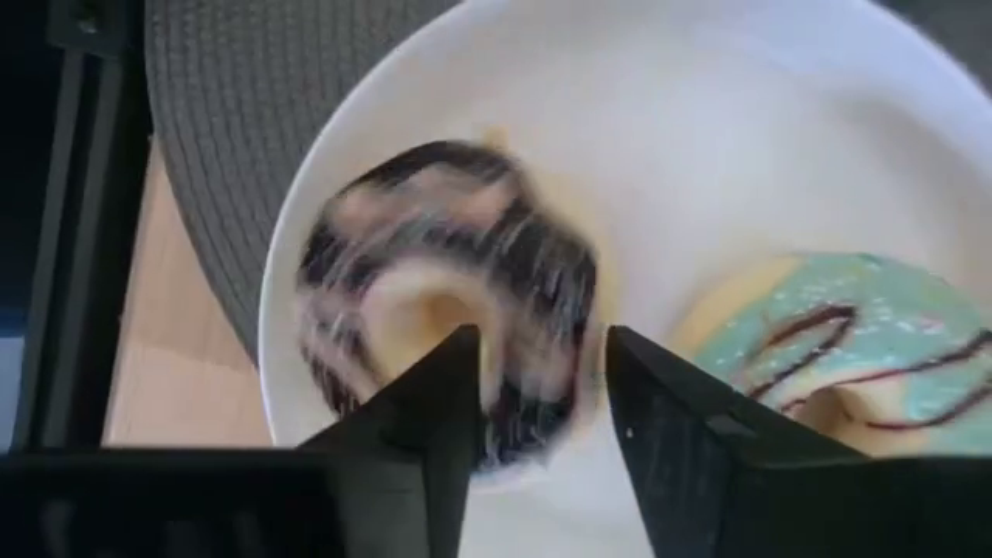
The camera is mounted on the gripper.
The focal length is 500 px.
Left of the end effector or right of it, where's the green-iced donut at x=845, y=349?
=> For the green-iced donut at x=845, y=349, it's right.
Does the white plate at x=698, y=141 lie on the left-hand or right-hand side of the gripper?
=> Hmm, right.
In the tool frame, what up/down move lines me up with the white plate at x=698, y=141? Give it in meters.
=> Move the gripper 0.043 m up.
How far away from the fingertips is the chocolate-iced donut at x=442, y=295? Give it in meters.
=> Distance is 0.027 m.
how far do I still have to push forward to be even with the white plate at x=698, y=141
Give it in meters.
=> About 0.043 m along the axis.
